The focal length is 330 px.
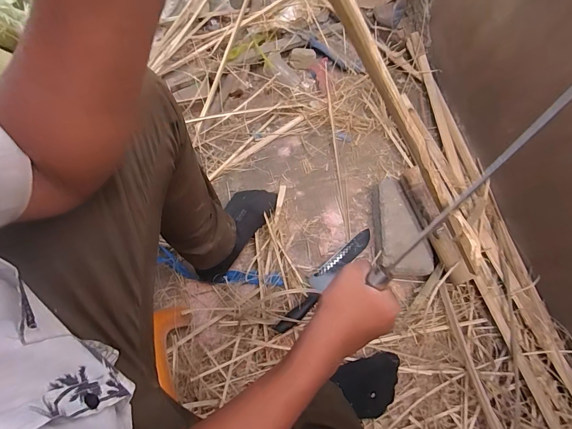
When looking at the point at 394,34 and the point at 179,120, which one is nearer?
the point at 179,120

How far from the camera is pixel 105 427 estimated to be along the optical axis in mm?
228

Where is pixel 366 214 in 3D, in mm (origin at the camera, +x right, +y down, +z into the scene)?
(187, -1, 767)

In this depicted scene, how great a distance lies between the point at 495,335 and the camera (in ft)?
2.092

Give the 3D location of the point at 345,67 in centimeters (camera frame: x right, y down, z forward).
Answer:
(15.8, -39.0, 87.0)

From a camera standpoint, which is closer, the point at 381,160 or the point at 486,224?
the point at 486,224

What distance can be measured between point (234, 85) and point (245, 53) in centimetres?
8.4

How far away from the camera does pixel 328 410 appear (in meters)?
0.511

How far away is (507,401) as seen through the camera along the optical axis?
58.9cm

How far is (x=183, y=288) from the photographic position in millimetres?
700

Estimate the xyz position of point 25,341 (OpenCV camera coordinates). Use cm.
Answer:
(-16.1, 7.8, 20.3)

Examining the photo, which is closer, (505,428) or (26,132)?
(26,132)

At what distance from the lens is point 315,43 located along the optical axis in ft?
2.905

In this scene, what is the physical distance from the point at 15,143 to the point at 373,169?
70.4 cm

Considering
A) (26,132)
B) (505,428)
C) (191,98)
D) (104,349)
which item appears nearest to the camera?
(26,132)

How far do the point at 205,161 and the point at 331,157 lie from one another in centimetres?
31.0

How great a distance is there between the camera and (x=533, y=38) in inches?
23.71

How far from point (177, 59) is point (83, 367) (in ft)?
2.582

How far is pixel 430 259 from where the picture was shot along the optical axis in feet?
2.239

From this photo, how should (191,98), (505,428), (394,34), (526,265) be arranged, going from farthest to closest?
(394,34) > (191,98) > (526,265) > (505,428)

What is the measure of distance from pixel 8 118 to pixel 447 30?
0.916 meters

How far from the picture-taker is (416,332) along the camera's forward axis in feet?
2.134

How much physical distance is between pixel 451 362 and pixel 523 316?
16.5cm
